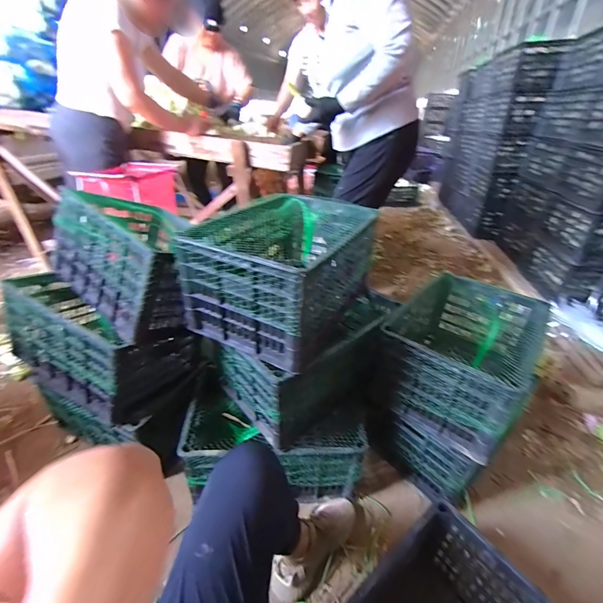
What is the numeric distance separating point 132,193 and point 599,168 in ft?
6.877

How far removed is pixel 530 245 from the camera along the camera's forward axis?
1.889 m

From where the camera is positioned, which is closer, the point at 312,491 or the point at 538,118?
the point at 312,491

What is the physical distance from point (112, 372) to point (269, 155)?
3.568ft

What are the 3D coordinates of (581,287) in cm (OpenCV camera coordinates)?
(139.6, -6.9, 153.4)

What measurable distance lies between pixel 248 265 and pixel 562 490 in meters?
1.107

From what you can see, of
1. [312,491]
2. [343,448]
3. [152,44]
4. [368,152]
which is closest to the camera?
[343,448]

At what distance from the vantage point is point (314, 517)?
73.0 cm

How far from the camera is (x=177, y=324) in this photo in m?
0.788

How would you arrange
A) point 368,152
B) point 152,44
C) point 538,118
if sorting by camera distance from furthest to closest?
point 538,118 → point 152,44 → point 368,152

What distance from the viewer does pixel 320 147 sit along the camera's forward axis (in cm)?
184.6

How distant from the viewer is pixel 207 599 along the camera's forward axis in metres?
0.374

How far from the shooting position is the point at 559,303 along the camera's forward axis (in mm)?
1553

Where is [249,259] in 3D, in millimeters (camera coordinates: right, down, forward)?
(-90, -72, 525)

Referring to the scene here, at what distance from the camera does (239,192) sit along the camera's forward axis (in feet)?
5.094

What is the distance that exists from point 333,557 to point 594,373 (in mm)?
1197

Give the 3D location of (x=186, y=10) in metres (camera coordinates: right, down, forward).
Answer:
(-0.725, -1.825, 1.933)

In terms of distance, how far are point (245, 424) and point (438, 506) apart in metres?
0.503

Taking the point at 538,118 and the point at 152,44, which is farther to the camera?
the point at 538,118

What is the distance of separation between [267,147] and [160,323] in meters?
0.975

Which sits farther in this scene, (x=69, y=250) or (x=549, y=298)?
(x=549, y=298)

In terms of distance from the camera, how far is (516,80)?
2076 millimetres

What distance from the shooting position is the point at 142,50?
1505 millimetres
